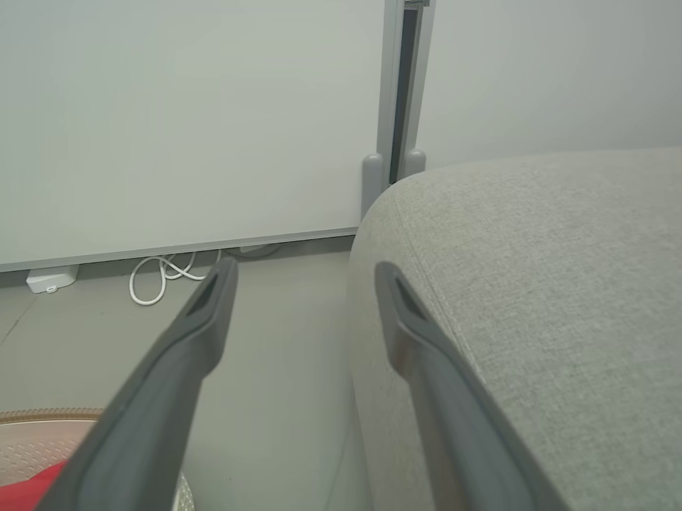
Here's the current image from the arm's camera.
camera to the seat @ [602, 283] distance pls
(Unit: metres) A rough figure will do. 0.21m.
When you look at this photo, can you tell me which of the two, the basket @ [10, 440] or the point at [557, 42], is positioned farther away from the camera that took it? The point at [557, 42].
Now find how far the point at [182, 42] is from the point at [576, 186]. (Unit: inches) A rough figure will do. 21in.
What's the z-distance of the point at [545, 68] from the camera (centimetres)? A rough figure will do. 60cm.
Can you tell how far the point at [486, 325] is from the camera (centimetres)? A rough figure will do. 20cm.
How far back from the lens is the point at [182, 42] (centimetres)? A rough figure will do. 48cm.
